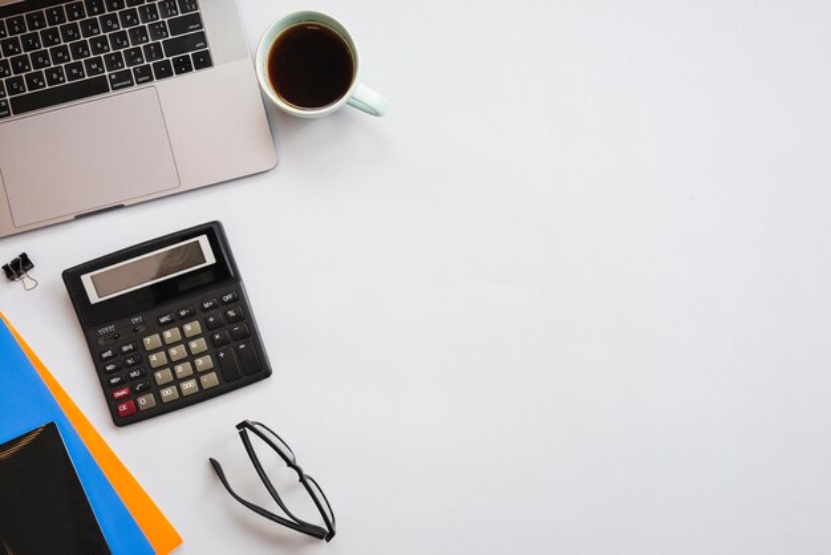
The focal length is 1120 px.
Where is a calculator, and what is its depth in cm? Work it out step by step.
Pixel: (169, 323)
Edges: (97, 259), (240, 387)
Size in pixels = √((240 − 97)² + (387 − 259)²) = 192 px
Real size ≈ 17.5 cm
Distance = focal length × real size ÷ size in pixels = 1120 × 17.5 ÷ 192 = 102.1 cm
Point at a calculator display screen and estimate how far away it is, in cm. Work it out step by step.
Pixel: (148, 268)
Edges: (86, 290), (210, 248)
Size in pixels = √((210 − 86)² + (290 − 248)²) = 131 px
Real size ≈ 11.9 cm
Distance = focal length × real size ÷ size in pixels = 1120 × 11.9 ÷ 131 = 101.7 cm
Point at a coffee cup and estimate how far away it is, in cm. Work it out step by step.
Pixel: (312, 67)
Edges: (263, 33), (382, 114)
Size in pixels = √((382 − 263)² + (114 − 33)²) = 144 px
Real size ≈ 12.8 cm
Distance = focal length × real size ÷ size in pixels = 1120 × 12.8 ÷ 144 = 99.6 cm
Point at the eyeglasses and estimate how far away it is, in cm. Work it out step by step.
Pixel: (274, 491)
Edges: (236, 425), (329, 539)
Size in pixels = √((329 − 236)² + (539 − 425)²) = 147 px
Real size ≈ 13.5 cm
Distance = focal length × real size ÷ size in pixels = 1120 × 13.5 ÷ 147 = 102.9 cm
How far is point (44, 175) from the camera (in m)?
1.014
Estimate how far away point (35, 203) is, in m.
1.017
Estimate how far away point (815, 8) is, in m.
1.044
